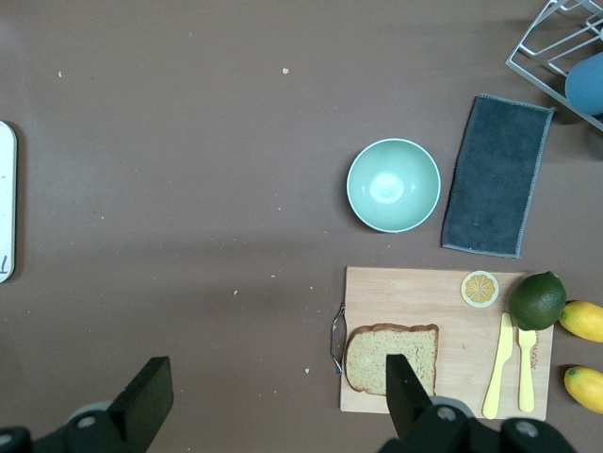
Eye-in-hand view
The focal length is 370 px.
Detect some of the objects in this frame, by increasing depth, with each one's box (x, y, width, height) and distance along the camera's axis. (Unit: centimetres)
yellow lemon: [559, 300, 44, 43], 53.0 cm
white dish rack: [506, 0, 97, 131], 53.6 cm
dark blue cloth: [442, 94, 112, 164], 54.9 cm
teal bowl: [347, 139, 94, 94], 55.1 cm
bread slice: [344, 324, 95, 71], 55.3 cm
yellow fork: [518, 328, 18, 84], 55.7 cm
lemon slice: [461, 270, 38, 38], 56.0 cm
white plastic object: [0, 122, 17, 161], 56.6 cm
wooden cutting board: [340, 267, 213, 153], 56.7 cm
yellow knife: [482, 312, 31, 107], 57.0 cm

